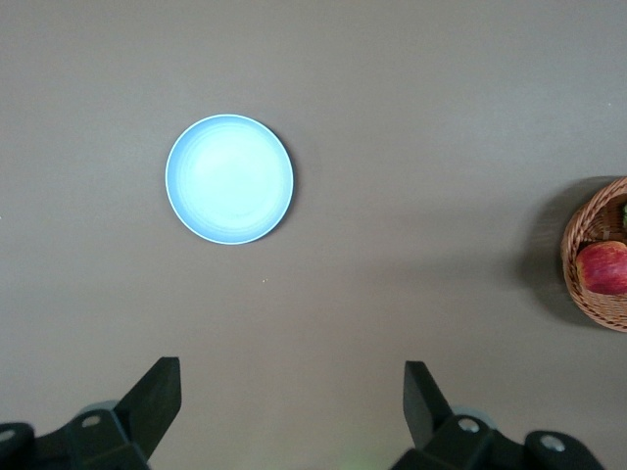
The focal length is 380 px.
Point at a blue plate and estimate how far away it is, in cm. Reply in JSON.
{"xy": [228, 180], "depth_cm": 60.3}
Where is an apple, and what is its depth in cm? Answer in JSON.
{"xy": [604, 268], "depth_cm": 49.5}
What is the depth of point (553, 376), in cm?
64.6
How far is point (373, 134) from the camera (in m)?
0.590
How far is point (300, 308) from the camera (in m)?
0.641
